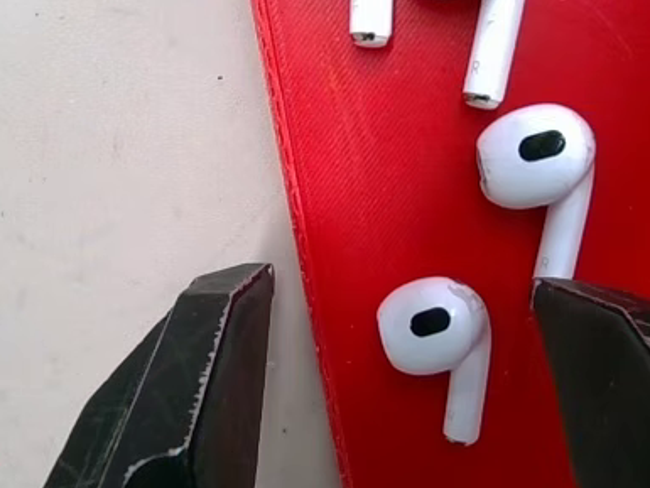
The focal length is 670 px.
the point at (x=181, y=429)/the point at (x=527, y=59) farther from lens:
The point at (x=527, y=59).
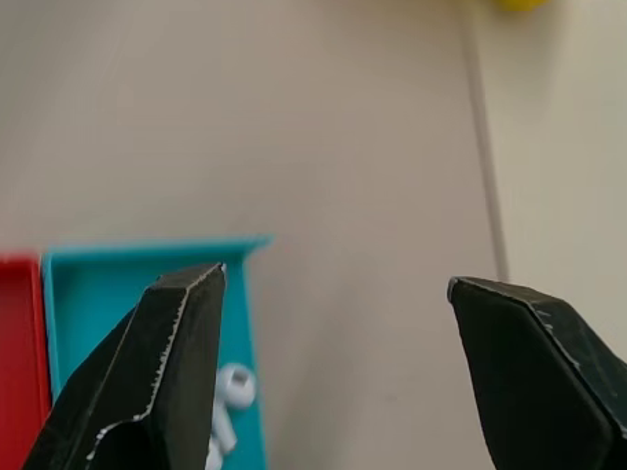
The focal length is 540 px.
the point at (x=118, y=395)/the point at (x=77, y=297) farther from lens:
The point at (x=77, y=297).
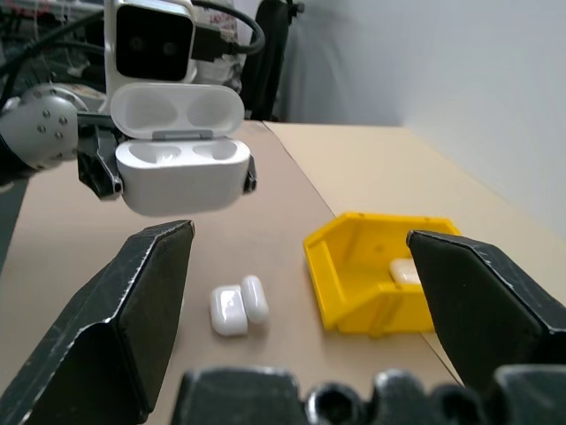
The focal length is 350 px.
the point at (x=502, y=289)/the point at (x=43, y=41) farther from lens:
The point at (x=43, y=41).
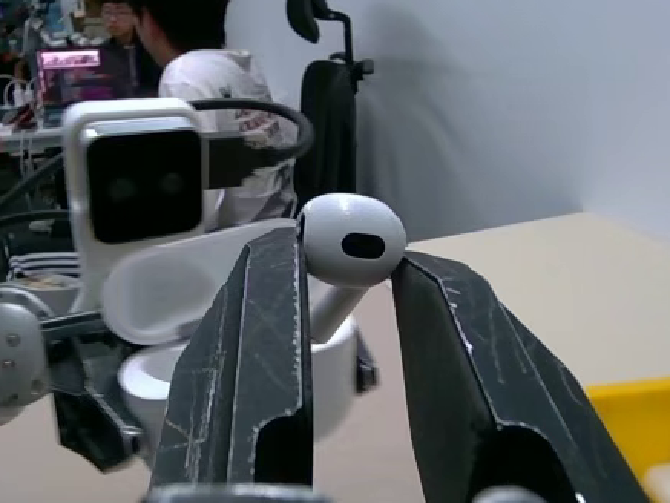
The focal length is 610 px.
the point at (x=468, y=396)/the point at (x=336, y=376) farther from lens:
The point at (x=336, y=376).
